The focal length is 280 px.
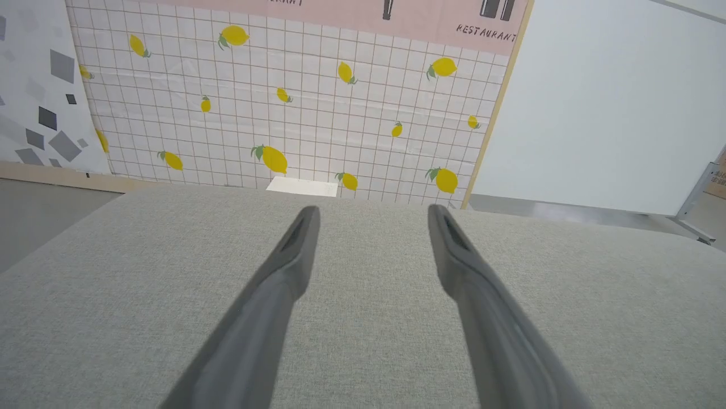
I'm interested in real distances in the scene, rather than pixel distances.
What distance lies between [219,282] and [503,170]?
117.2 cm

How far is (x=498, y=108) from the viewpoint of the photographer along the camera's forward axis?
2.868 ft

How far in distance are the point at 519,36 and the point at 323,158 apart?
0.690 metres

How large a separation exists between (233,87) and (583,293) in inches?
37.24

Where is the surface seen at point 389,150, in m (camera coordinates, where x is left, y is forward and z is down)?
(-0.095, 0.941, -0.149)

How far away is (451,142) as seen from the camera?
925 mm

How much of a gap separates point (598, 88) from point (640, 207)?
0.665m

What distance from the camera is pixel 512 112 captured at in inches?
41.21

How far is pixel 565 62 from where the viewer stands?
96.2cm

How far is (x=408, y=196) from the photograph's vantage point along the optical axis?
1.022 meters

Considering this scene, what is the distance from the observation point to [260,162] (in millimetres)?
965

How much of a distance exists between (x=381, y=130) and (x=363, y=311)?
0.730 m

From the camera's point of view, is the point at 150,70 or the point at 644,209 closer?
the point at 150,70

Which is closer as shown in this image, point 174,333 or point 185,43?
point 174,333

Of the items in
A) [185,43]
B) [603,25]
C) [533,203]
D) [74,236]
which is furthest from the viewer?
[533,203]

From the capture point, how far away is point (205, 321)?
0.750 ft

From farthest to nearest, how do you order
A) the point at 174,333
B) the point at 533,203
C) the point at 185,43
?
the point at 533,203, the point at 185,43, the point at 174,333

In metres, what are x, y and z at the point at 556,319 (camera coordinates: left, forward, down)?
(-0.194, 0.271, 0.125)

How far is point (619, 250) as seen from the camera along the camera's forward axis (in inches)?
16.33

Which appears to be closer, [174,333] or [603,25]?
[174,333]

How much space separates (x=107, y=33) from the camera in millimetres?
764

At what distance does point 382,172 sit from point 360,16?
1.552 ft

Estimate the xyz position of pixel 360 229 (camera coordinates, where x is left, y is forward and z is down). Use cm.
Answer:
(0.1, 37.3, 4.6)
